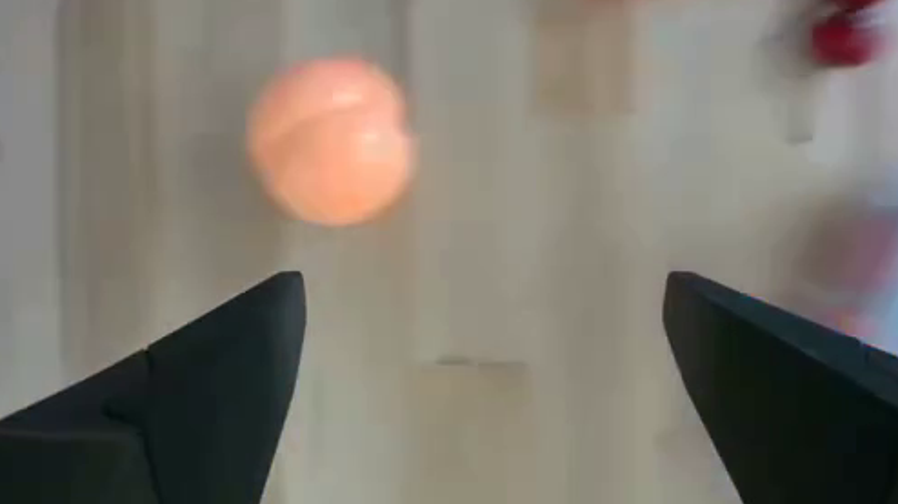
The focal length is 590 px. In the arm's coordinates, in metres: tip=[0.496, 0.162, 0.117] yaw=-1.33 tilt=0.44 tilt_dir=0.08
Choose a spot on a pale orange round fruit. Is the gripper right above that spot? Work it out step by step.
Pale orange round fruit: pixel (331, 142)
Where the gripper would land: (452, 270)
Error right in the image ~ -0.045 m
Error up in the image ~ 0.045 m
Image right, in the arm's axes = (cos(yaw), sin(yaw)) = (cos(-1.33), sin(-1.33)) = (0.238, -0.971)
Image up, in the arm's axes = (-sin(yaw), cos(yaw)) = (0.971, 0.238)
Move = error right * image right + error up * image up = -0.045 * (0.238, -0.971) + 0.045 * (0.971, 0.238) = (0.033, 0.054) m
Goal = tip + move = (0.496, 0.162) + (0.033, 0.054) = (0.529, 0.216) m
Length of the move = sqrt(0.033**2 + 0.054**2) = 0.063 m
Lined up (within 0.02 m)? 0.063 >= 0.02, so no
